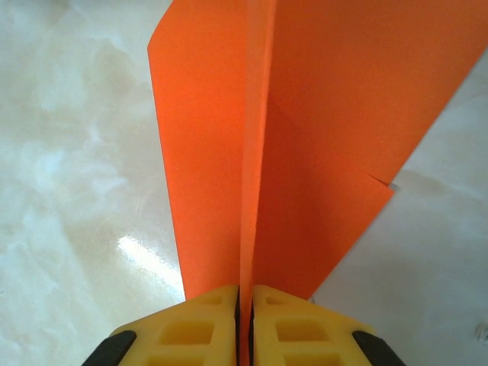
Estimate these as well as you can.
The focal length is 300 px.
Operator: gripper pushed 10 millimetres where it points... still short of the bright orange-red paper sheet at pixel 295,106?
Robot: Yes.
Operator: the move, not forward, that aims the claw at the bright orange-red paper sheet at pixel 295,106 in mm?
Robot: Aiming the tool tip at the bright orange-red paper sheet at pixel 295,106 without moving forward requires 15 millimetres right and 54 millimetres up.
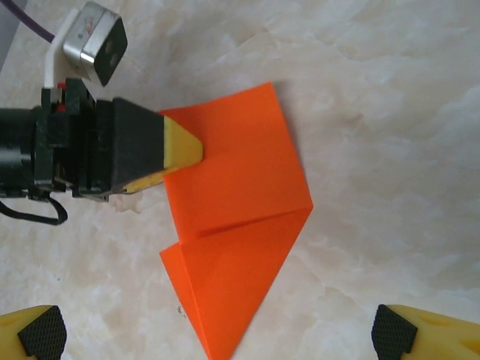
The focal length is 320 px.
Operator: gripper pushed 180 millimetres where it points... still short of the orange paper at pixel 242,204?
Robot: No.
